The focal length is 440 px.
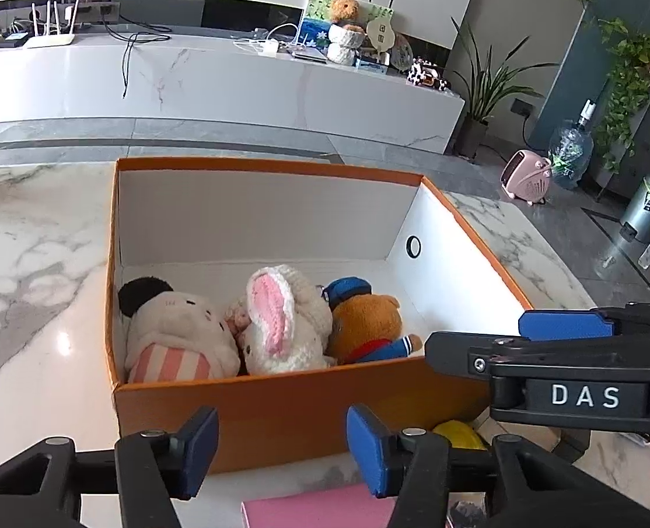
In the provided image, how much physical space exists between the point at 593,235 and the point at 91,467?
2.44m

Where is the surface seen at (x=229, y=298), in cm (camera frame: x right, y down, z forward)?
(-8.5, 3.0, 38.4)

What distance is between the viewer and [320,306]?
1.032ft

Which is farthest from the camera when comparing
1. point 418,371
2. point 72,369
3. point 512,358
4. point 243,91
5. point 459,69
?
point 459,69

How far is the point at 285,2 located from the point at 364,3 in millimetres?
341

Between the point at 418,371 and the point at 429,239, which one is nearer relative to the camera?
the point at 418,371

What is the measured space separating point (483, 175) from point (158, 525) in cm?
218.4

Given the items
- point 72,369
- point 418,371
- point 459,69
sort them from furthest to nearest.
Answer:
point 459,69, point 72,369, point 418,371

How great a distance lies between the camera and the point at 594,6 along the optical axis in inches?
71.41

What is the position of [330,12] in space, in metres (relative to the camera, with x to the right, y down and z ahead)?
(0.046, -1.069, 1.630)

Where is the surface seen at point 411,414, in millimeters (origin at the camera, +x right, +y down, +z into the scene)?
(60, 101, 282)

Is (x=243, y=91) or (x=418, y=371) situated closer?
(x=418, y=371)

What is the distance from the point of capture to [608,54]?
6.680ft

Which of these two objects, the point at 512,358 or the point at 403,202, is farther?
the point at 403,202

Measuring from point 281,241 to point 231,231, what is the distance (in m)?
0.05

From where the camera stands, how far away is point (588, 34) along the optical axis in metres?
1.94

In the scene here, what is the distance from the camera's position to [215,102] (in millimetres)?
1592

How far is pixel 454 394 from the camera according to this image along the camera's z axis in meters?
0.29

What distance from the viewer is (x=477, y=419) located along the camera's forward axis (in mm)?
332

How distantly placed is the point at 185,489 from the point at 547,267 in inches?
25.96

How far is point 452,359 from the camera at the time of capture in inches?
6.73

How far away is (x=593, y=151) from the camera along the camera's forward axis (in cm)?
239.1

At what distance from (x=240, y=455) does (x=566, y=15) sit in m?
2.66
